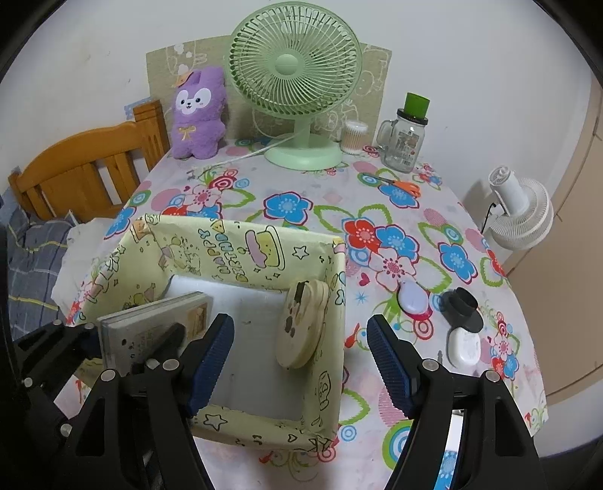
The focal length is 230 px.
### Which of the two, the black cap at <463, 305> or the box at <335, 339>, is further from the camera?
the black cap

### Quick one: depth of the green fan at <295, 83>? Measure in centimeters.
roughly 27.3 cm

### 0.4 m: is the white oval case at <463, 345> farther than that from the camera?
no

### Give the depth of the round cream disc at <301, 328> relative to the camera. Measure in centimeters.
roughly 16.3 cm

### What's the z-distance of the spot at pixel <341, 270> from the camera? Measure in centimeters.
roughly 16.2 cm

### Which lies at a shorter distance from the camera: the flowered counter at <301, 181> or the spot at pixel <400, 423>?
the spot at pixel <400, 423>

